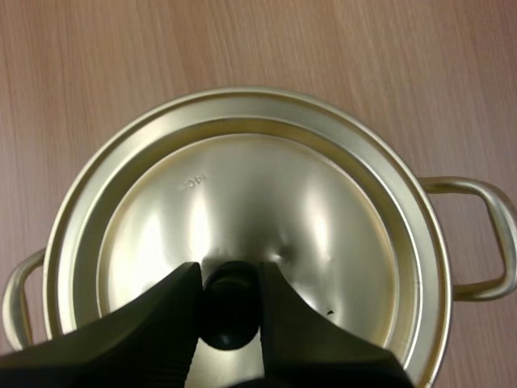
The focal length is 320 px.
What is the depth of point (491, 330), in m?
0.21
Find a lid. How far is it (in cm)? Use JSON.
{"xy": [258, 201], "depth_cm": 14.4}
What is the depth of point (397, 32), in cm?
22.4
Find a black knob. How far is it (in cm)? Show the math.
Pixel: (230, 320)
Edges: (229, 262), (229, 350)
Span in pixels = 350 − 262 = 88 px
True span ≈ 3.4 cm
Depth = focal length × true span ÷ span in pixels = 320 × 3.4 ÷ 88 = 12.4 cm
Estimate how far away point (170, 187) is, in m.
0.15
